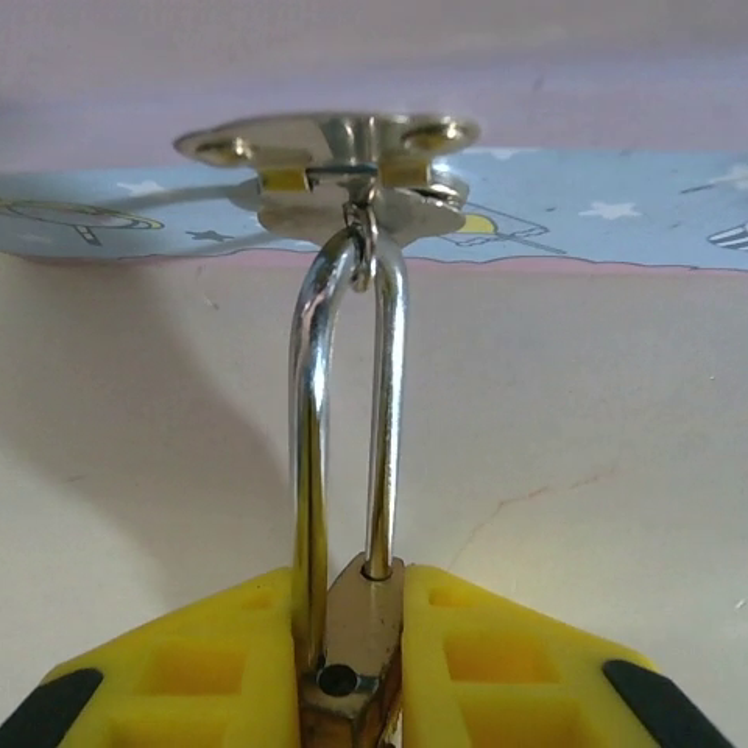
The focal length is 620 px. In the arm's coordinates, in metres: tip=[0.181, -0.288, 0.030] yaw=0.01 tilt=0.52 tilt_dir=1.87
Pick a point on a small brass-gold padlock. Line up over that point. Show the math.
Small brass-gold padlock: pixel (362, 624)
Where the gripper would land: (352, 601)
Offset right in the picture ≈ 0.003 m
Offset up in the picture ≈ 0.001 m
Picture right, in the arm's axes = (cos(yaw), sin(yaw)) = (cos(0.01), sin(0.01)) = (1.000, 0.010)
Picture up, in the arm's axes = (-sin(yaw), cos(yaw)) = (-0.010, 1.000)
Move = offset right × picture right + offset up × picture up = 0.003 × (1.000, 0.010) + 0.001 × (-0.010, 1.000) = (0.003, 0.001) m
Target = tip + move = (0.181, -0.288) + (0.003, 0.001) = (0.184, -0.287) m
Distance to move = √(0.003² + 0.001²) = 0.003 m
Already lined up (within 0.02 m)? 0.003 < 0.02, so yes
